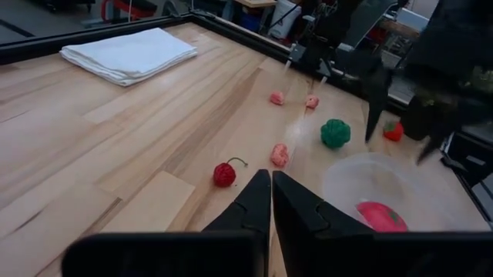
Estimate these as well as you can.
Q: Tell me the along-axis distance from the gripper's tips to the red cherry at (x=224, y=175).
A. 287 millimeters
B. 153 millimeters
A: B. 153 millimeters
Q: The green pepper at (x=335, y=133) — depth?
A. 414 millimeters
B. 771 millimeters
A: A. 414 millimeters
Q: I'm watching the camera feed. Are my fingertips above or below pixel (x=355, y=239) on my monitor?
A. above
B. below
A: A. above
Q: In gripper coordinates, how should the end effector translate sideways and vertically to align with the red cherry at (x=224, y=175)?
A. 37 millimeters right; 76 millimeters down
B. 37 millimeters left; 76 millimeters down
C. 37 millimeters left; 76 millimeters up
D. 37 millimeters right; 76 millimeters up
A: B. 37 millimeters left; 76 millimeters down
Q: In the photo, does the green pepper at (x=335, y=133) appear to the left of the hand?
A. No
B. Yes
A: A. No
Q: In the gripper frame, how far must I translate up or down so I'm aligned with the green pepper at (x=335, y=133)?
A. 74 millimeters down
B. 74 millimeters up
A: A. 74 millimeters down
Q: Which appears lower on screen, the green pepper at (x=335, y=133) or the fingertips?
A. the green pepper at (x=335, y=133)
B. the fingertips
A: B. the fingertips
